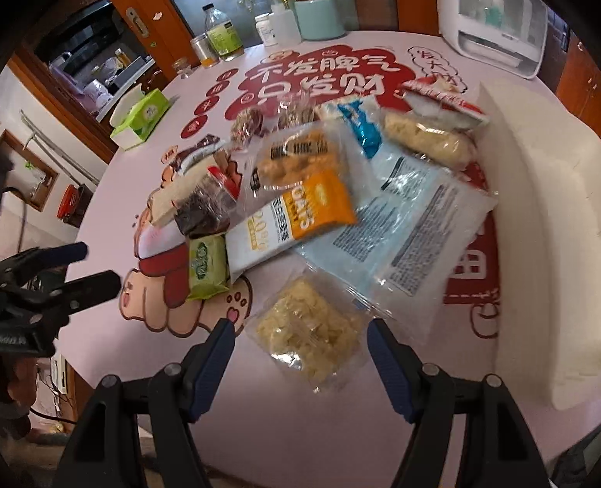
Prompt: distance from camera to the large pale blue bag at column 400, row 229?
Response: 163 mm

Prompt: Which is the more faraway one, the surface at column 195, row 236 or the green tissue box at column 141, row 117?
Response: The green tissue box at column 141, row 117

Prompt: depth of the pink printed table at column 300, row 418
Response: 151 mm

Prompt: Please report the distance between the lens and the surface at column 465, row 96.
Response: 246 mm

